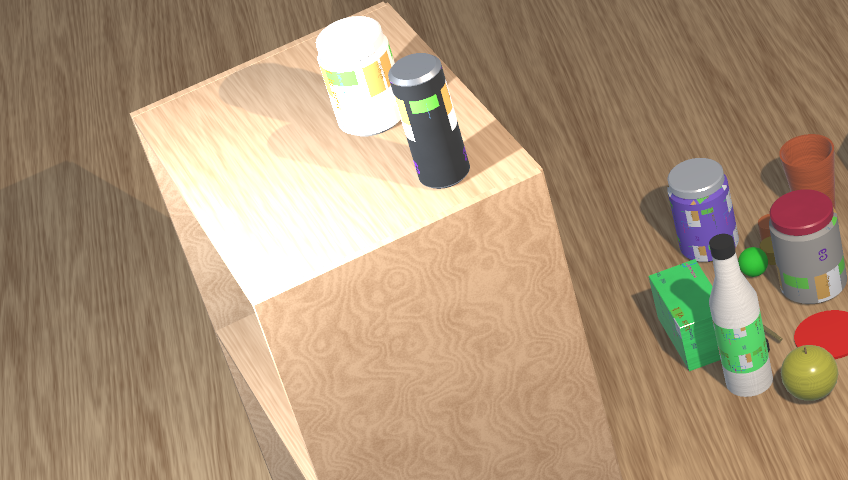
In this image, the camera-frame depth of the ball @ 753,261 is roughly three hundred centimetres.
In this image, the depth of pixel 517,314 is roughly two hundred thirty-one centimetres.
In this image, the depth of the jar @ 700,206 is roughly three hundred one centimetres.
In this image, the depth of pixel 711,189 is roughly three hundred centimetres.
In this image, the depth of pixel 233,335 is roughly two hundred sixty-six centimetres.
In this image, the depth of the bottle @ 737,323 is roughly two hundred seventy-eight centimetres.
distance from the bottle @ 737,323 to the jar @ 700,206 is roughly twenty-eight centimetres
